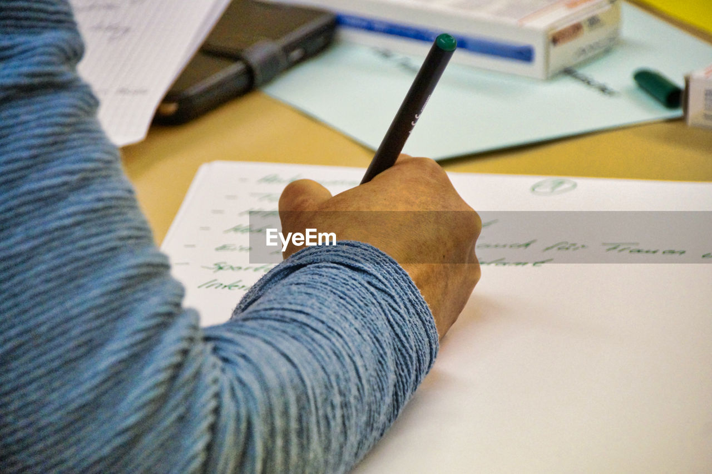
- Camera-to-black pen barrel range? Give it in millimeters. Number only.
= 499
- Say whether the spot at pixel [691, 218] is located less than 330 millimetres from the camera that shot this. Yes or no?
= No
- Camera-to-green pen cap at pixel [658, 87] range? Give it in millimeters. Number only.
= 652
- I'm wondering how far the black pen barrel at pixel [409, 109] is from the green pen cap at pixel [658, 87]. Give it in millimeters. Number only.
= 230
